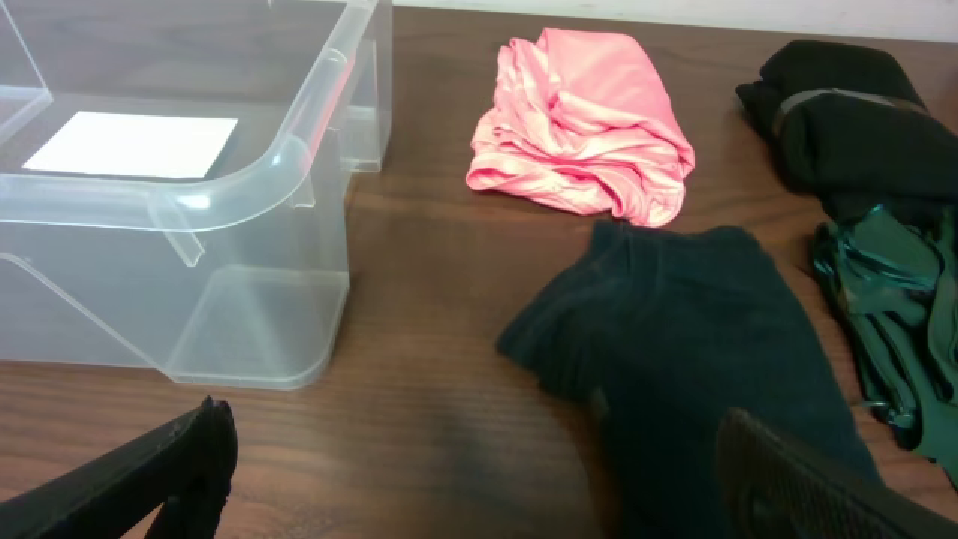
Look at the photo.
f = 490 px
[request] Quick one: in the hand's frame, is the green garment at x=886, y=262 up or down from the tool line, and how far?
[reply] Down by 0.031 m.
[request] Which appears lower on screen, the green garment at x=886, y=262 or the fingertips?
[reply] The fingertips.
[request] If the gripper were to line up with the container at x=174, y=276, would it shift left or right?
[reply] Left.
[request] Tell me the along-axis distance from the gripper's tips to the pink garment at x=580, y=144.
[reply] Around 0.256 m.
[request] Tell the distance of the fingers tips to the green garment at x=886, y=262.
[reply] Around 0.269 m.
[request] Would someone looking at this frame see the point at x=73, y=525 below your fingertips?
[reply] Yes.
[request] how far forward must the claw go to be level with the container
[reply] Around 0.068 m.
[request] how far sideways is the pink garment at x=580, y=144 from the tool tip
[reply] Right by 0.068 m.
